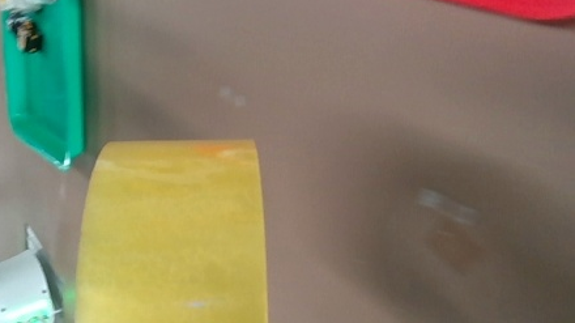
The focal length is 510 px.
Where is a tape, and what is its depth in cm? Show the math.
Location: (175, 304)
Opposite edges: (76, 309), (267, 302)
Size in the image = √((267 − 76)² + (309 − 302)²) = 191 px
True size ≈ 4.7 cm
Distance from the camera = focal length × true size / size in the image = 510 × 4.7 / 191 = 12.5 cm
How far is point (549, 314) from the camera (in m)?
0.273
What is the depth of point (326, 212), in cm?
38.6
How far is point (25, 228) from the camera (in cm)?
104.3
